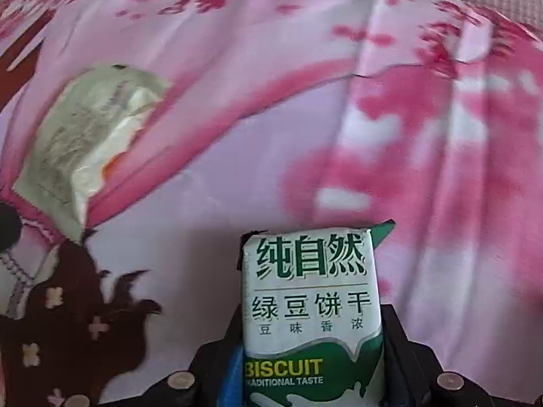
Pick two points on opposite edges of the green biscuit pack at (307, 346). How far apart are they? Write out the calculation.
Physical size: about 3.9 cm
Edges: (244, 347), (382, 346)
Size in pixels = sqrt((382 - 244)^2 + (347 - 346)^2) = 138 px
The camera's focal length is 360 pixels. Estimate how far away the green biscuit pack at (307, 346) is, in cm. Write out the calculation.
Depth = focal length * physical size / size in pixels = 360 * 3.9 / 138 = 10.2 cm
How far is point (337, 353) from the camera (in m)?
0.095
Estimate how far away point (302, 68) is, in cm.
15.9
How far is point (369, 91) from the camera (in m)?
0.153
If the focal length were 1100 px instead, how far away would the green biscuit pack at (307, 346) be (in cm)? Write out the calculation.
Depth = focal length * physical size / size in pixels = 1100 * 3.9 / 138 = 31.1 cm
